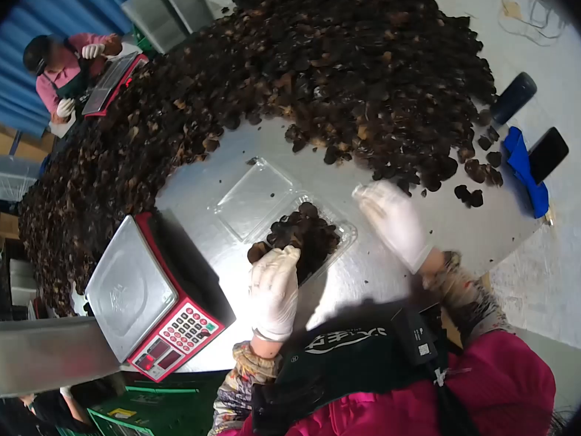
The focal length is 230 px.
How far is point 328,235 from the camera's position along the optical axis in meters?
0.39

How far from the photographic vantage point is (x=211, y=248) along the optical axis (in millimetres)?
458

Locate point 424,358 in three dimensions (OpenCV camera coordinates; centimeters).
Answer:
(13.7, 14.1, 16.7)

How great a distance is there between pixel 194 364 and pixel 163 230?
0.34m

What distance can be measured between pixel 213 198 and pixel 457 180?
0.53 meters

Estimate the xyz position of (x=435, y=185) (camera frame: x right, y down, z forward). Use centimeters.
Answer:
(29.2, -6.6, 38.5)

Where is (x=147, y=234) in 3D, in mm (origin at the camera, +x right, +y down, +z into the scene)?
(-302, 33, 411)

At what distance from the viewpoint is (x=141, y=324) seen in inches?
13.64

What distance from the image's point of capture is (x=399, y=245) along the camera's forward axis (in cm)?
29.4

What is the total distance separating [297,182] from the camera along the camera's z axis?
0.45 m

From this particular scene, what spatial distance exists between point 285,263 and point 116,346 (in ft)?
1.57

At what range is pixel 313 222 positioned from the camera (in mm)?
409

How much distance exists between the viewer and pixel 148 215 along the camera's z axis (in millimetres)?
472

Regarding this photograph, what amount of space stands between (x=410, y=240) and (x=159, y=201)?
0.56 meters

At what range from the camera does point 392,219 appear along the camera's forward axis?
0.955 feet

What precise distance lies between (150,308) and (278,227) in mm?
296

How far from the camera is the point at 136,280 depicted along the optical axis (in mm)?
365
